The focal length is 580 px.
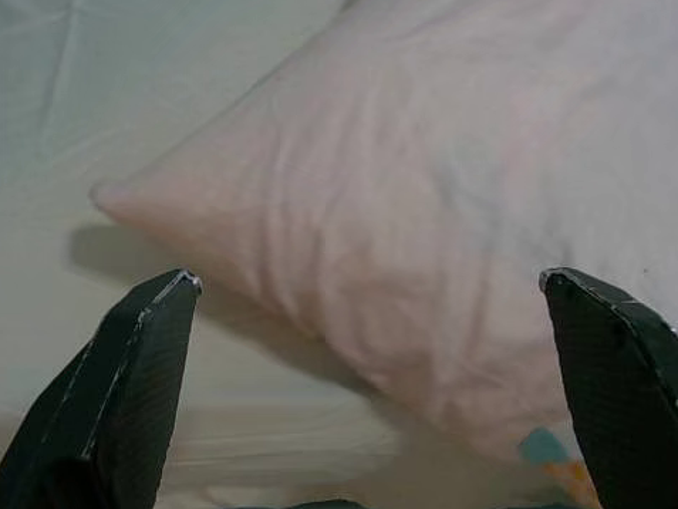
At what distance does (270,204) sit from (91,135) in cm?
25.5

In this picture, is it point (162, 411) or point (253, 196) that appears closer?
point (162, 411)

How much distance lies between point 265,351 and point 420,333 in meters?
0.121

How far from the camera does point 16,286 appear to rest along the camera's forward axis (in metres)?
0.384

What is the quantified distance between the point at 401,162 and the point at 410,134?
0.016 metres

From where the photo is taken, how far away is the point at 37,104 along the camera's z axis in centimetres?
47.5

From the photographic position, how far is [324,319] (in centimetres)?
29.2

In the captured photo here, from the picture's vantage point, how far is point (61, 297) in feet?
1.248

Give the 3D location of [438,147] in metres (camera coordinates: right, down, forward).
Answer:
(0.047, -0.051, 0.275)

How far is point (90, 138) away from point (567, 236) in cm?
36.6

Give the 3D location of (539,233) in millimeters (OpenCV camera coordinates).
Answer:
(91, -9, 265)

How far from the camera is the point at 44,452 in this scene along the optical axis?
67 millimetres

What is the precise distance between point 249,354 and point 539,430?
172mm

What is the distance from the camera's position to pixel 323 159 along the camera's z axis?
275 mm

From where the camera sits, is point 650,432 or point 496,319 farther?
point 496,319

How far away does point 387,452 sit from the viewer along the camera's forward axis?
372 mm

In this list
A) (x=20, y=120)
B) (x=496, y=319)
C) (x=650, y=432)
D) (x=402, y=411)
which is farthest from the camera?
(x=20, y=120)

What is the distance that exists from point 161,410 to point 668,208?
26.1 cm

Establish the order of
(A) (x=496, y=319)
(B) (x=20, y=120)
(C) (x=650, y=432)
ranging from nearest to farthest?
(C) (x=650, y=432) < (A) (x=496, y=319) < (B) (x=20, y=120)

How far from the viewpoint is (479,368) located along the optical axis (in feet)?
0.907

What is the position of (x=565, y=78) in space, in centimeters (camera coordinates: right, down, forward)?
(11.7, -9.1, 30.0)

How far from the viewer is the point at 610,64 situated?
0.308 metres
